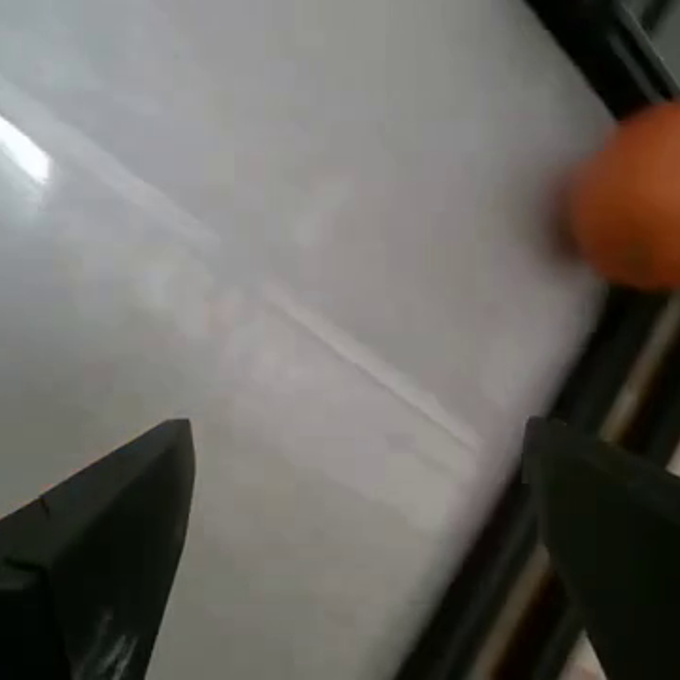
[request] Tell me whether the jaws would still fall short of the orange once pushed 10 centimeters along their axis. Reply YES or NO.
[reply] YES
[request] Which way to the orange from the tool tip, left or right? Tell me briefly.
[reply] My answer: right.
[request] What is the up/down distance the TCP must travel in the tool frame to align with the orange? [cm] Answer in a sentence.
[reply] That's 2.5 centimeters up, gripper frame.
